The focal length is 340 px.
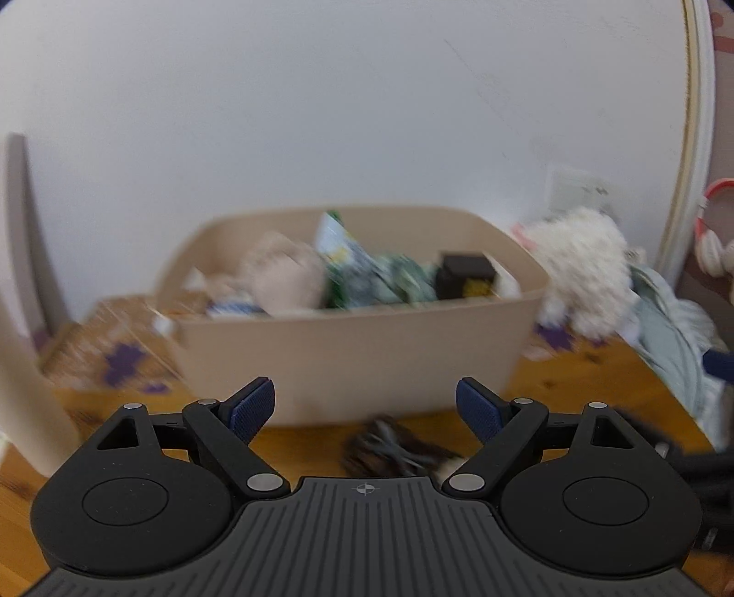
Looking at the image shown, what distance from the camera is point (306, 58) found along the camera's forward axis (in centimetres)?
29.8

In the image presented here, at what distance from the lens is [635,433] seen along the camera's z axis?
0.223ft

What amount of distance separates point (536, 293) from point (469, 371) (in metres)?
0.068

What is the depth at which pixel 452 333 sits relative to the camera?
19.2cm

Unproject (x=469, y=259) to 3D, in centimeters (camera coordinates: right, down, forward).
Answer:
(7.8, -3.6, 25.8)

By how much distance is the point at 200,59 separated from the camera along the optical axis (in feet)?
0.897

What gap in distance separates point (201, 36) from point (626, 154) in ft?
2.044

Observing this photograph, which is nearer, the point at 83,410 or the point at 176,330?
the point at 176,330

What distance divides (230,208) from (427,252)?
0.782 feet

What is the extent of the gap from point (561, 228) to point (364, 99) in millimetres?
261

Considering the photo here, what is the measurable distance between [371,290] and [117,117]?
371mm

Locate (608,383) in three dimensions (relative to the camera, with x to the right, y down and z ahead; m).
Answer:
(0.248, 0.080, 0.289)

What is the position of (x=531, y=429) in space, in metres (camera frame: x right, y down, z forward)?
(0.043, 0.033, 0.081)

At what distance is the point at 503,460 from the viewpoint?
69 mm

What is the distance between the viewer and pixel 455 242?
1.177ft

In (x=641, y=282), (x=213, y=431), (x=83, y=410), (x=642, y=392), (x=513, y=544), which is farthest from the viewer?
(x=641, y=282)

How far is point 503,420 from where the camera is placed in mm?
100

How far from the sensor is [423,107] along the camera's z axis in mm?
348

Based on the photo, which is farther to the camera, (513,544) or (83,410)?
(83,410)

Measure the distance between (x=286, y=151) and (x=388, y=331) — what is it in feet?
0.904

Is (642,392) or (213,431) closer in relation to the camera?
(213,431)

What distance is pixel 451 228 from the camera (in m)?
0.356

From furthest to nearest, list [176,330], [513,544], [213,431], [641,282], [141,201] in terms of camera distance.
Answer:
1. [641,282]
2. [141,201]
3. [176,330]
4. [213,431]
5. [513,544]
